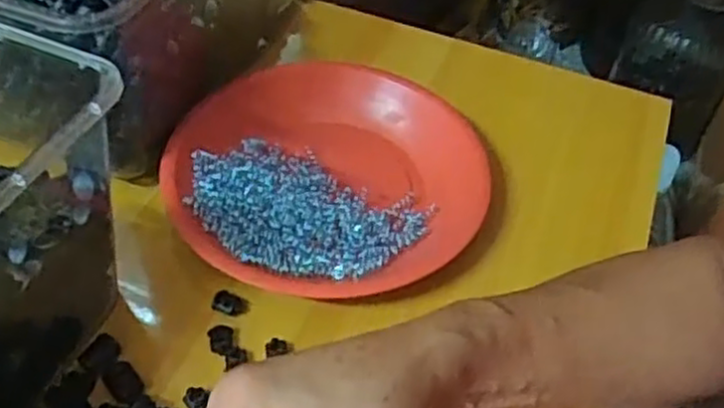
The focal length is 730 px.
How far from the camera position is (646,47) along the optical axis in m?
1.069

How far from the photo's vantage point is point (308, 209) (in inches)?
17.30

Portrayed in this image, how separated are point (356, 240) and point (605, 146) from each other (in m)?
0.252

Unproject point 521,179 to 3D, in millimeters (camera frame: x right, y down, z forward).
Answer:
(127, -19, 584)

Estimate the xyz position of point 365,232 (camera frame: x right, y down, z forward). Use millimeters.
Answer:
(2, 17, 435)

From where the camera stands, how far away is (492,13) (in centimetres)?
138.0

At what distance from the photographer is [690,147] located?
1181 mm

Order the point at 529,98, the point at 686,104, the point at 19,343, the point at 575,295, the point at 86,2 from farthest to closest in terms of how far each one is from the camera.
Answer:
the point at 686,104
the point at 529,98
the point at 86,2
the point at 19,343
the point at 575,295

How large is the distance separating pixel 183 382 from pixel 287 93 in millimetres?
222

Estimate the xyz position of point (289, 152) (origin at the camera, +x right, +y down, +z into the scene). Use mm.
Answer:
(-49, -35, 499)

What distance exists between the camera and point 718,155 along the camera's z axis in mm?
1107

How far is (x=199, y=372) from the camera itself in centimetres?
37.8

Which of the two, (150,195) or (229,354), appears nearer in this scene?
(229,354)

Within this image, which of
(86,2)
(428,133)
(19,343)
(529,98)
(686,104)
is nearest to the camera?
(19,343)

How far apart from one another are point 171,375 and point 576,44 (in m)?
1.222

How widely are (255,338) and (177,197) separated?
0.095 meters

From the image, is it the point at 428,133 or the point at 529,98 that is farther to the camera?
the point at 529,98

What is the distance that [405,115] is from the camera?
503mm

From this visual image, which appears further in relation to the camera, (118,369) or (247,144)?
(247,144)

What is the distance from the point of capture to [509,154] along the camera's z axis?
58.1 cm

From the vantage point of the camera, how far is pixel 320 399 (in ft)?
0.835

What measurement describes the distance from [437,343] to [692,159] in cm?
100.8

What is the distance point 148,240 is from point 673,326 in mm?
288
